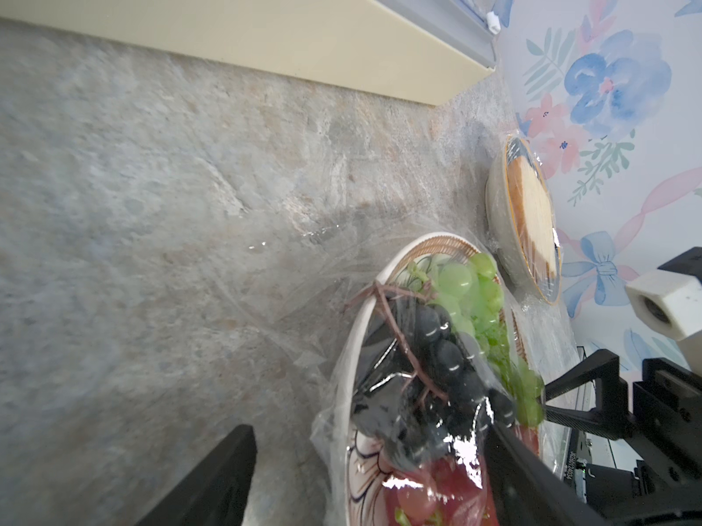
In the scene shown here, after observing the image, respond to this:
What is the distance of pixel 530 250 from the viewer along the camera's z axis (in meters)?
0.303

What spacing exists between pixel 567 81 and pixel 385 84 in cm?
53.5

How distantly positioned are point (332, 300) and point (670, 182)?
2.132 feet

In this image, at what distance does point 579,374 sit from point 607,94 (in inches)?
20.80

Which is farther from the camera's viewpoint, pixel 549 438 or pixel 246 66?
pixel 549 438

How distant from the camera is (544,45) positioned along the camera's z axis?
53.5cm

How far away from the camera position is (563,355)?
0.476 metres

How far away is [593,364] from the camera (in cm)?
22.3

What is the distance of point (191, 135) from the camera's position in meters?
0.121

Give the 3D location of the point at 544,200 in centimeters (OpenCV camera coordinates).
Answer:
(25.9, -7.7, 37.5)

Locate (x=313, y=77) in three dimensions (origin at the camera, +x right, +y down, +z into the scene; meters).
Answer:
(-0.020, -0.096, 0.167)

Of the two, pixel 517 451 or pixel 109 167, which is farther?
pixel 109 167

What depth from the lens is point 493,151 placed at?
399mm

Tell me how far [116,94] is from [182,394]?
0.320 ft

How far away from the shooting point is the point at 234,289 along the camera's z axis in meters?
0.121

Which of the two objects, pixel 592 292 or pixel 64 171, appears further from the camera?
pixel 592 292

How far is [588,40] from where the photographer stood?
49.4 cm

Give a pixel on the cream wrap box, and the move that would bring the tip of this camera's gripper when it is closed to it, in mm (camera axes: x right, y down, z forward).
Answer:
(277, 45), offset (-39, -142, 40)
